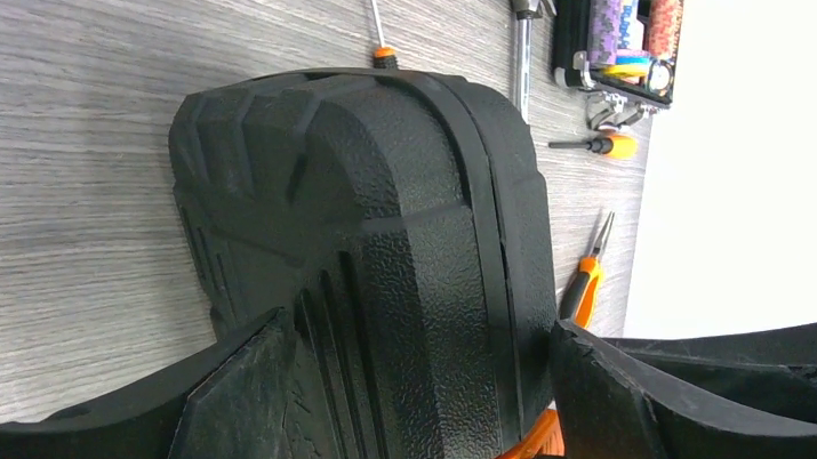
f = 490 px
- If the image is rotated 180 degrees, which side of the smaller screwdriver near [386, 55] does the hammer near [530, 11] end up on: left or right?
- Left
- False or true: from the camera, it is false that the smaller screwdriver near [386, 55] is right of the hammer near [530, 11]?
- True
